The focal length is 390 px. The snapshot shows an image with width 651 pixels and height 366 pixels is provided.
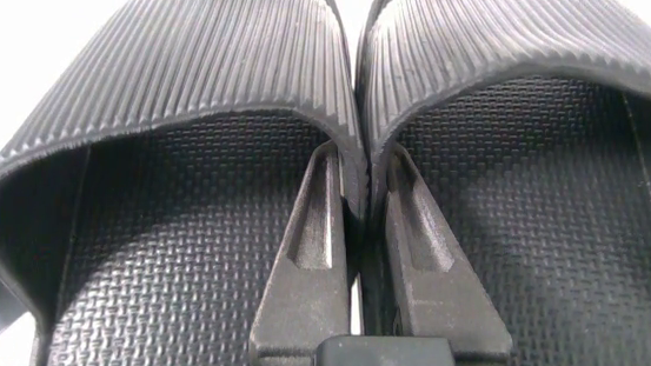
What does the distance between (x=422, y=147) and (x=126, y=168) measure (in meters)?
0.12

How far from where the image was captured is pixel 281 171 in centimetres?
15.1

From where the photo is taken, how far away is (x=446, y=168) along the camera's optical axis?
14.9cm

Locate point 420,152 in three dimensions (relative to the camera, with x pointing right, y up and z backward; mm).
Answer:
(37, 12, -149)

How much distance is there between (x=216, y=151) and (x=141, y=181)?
0.03m

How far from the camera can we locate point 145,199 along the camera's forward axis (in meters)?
0.15

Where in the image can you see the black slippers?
(239,102)

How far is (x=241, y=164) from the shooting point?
0.499 feet

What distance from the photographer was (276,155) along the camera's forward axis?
152mm

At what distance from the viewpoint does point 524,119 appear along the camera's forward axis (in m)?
0.15

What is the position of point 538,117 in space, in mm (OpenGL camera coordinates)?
(87, 27, -152)

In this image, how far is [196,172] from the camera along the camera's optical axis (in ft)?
0.50

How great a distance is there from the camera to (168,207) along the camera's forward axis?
5.79 inches

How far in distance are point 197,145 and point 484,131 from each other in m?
0.12
